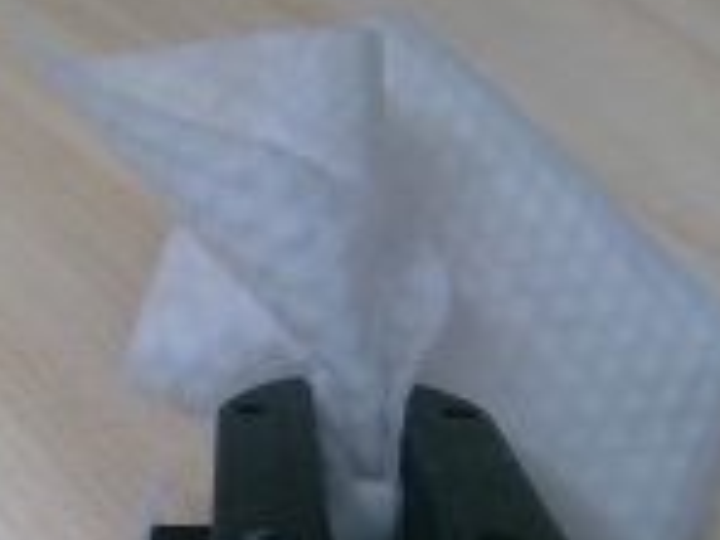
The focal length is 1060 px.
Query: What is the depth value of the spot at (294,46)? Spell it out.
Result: thirteen centimetres
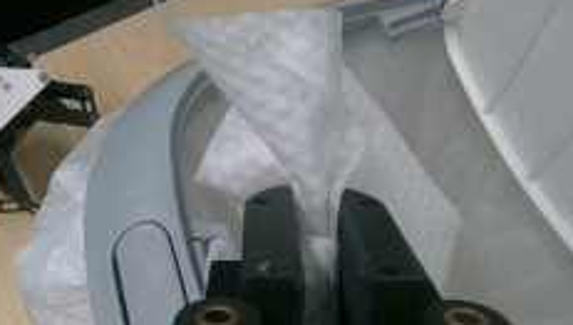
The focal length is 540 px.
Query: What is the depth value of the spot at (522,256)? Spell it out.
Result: twenty-four centimetres
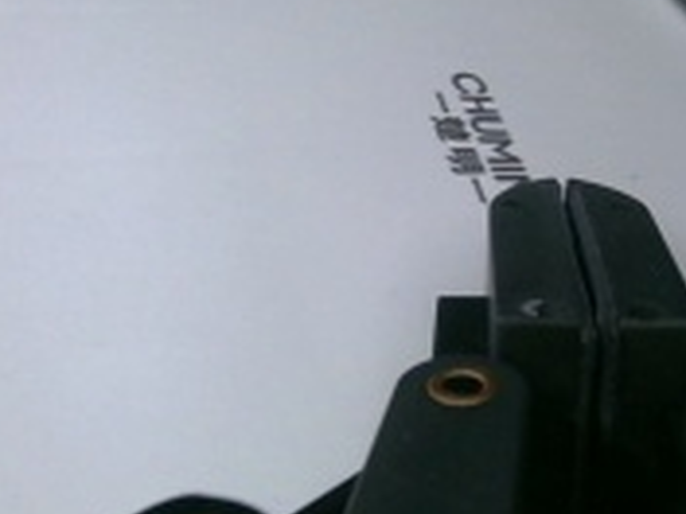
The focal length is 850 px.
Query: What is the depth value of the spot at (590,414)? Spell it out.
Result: eight centimetres
